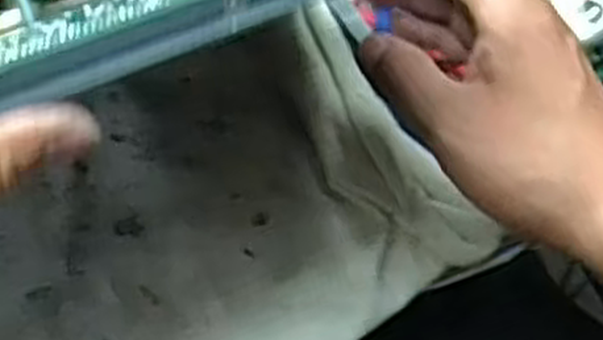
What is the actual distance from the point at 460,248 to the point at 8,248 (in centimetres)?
18.9

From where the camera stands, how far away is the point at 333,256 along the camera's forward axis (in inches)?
16.24

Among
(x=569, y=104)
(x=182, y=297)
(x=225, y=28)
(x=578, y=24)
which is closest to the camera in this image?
(x=225, y=28)

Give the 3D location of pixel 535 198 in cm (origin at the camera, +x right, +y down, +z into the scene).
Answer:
(8.1, 1.0, 35.0)

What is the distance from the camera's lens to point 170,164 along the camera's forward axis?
0.432m

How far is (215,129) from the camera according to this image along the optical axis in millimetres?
445

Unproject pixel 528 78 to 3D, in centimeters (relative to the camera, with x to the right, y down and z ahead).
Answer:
(8.0, -3.3, 35.0)

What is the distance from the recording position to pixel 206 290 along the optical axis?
0.405 metres

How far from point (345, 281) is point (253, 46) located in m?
0.120

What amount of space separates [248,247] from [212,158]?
0.154ft

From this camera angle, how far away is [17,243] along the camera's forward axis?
0.407 metres

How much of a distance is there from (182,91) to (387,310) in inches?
5.34

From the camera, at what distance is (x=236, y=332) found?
40.3 cm

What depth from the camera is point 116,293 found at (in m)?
0.399

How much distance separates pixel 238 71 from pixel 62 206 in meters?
0.102

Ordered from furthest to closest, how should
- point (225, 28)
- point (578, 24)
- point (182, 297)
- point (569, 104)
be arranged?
point (578, 24)
point (182, 297)
point (569, 104)
point (225, 28)

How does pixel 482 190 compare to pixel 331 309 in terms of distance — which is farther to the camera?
pixel 331 309

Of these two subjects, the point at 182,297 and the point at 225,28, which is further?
the point at 182,297

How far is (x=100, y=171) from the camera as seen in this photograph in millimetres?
423

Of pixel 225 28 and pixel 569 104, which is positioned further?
pixel 569 104

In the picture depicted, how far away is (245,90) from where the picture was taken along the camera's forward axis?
45.2cm

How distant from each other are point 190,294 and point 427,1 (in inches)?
6.23

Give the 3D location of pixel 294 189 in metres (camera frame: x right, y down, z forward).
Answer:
(-0.003, 0.008, 0.426)
